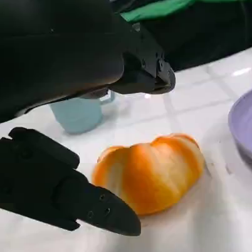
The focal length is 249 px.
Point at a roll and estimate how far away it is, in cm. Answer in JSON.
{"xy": [150, 173], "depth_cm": 18.8}
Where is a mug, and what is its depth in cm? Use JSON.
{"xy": [78, 114], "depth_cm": 36.8}
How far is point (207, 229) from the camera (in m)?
0.183
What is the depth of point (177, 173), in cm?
19.8
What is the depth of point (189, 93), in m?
0.396
